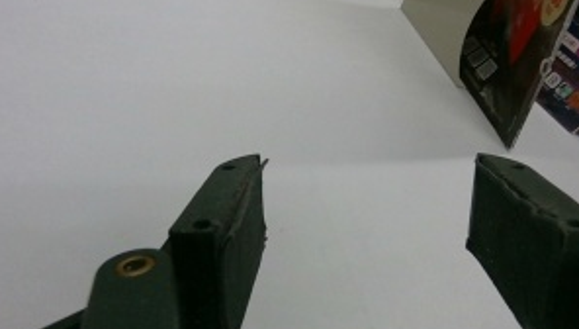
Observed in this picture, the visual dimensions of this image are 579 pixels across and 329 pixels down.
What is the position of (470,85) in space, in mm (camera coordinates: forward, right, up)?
(370, 165, 72)

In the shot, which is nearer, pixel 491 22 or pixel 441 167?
pixel 441 167

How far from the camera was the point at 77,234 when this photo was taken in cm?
18.3

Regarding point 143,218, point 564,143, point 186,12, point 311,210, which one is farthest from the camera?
point 564,143

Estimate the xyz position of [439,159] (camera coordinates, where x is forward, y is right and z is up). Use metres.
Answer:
(0.287, 0.104, 0.003)

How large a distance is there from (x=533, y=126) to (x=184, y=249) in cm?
37.9

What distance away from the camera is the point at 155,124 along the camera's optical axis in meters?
0.23

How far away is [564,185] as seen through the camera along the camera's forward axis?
12.31 inches

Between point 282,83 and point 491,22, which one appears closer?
point 282,83

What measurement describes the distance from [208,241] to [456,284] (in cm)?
18.7

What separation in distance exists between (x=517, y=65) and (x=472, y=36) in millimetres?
83

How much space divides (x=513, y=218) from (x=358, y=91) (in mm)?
243

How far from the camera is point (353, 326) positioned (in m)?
0.19

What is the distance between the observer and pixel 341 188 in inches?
9.54

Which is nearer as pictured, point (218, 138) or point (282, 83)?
point (218, 138)

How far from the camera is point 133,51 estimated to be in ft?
0.89

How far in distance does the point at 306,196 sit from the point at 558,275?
0.546 ft

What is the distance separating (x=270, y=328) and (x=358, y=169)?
114 mm

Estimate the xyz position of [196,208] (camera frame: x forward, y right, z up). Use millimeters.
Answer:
(80, -17, -8)

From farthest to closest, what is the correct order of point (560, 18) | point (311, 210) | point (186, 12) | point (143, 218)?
point (186, 12), point (560, 18), point (311, 210), point (143, 218)

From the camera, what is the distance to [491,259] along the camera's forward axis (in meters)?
0.09

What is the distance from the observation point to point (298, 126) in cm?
26.8

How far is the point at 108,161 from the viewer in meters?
0.21
